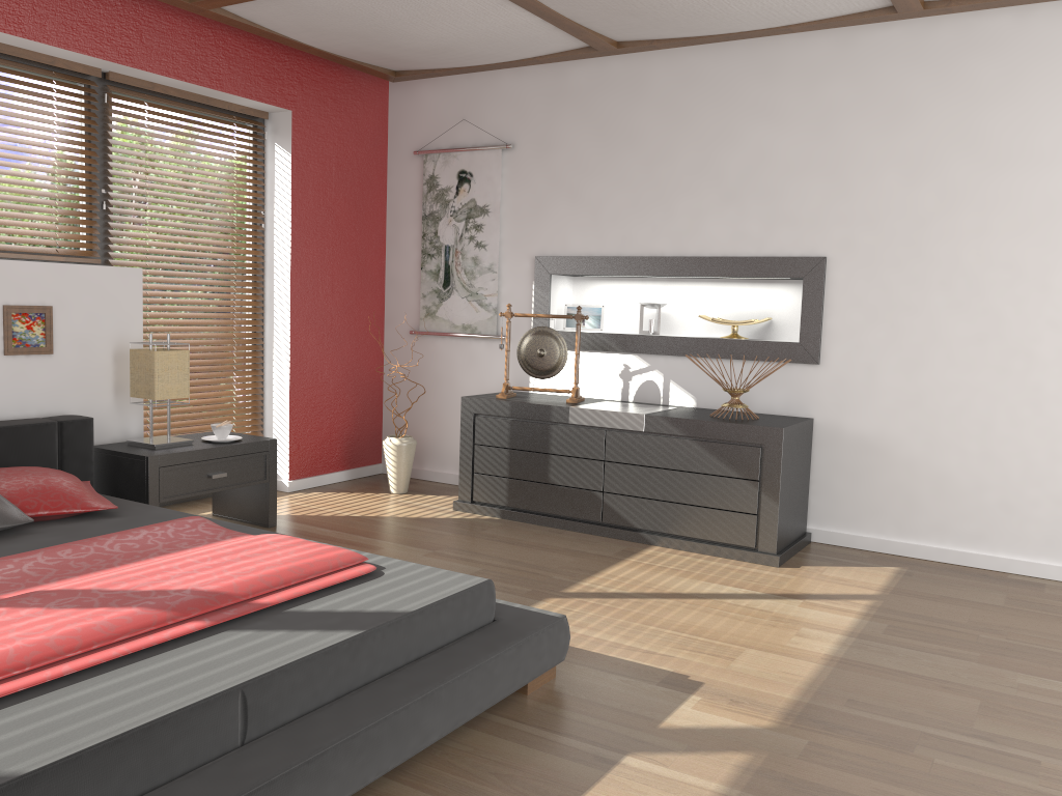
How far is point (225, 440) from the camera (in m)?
4.245
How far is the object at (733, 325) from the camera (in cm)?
473.4
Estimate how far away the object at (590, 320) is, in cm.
516.7
